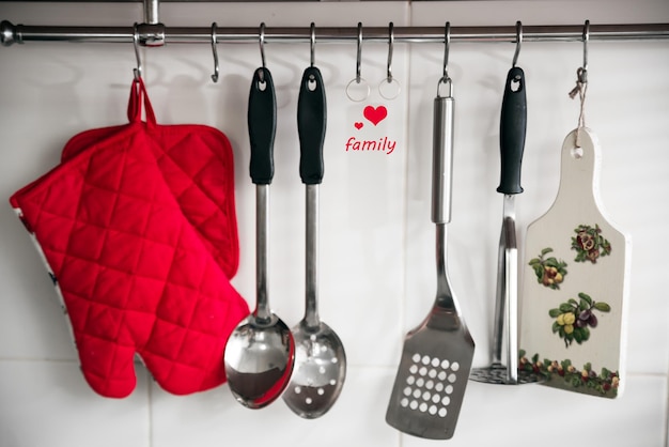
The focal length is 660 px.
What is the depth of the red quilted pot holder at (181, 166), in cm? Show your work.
Endpoints: (64, 145), (238, 267)
Actual span ~ 24.7 cm
Apparent span = sqrt((238 - 64)**2 + (267 - 145)**2) = 213 px
Depth = focal length * actual span / apparent span = 660 * 24.7 / 213 = 76.5 cm
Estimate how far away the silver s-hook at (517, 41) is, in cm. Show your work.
Endpoints: (520, 21), (515, 67)
Actual span ~ 4.9 cm
Apparent span = sqrt((520 - 515)**2 + (67 - 21)**2) = 46 px
Depth = focal length * actual span / apparent span = 660 * 4.9 / 46 = 70.3 cm
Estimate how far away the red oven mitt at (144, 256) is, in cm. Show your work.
Endpoints: (134, 79), (132, 391)
Actual span ~ 34.9 cm
Apparent span = sqrt((134 - 132)**2 + (391 - 79)**2) = 312 px
Depth = focal length * actual span / apparent span = 660 * 34.9 / 312 = 73.8 cm
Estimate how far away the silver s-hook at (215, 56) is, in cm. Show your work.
Endpoints: (214, 22), (215, 82)
Actual span ~ 6.6 cm
Apparent span = sqrt((215 - 214)**2 + (82 - 22)**2) = 60 px
Depth = focal length * actual span / apparent span = 660 * 6.6 / 60 = 72.6 cm
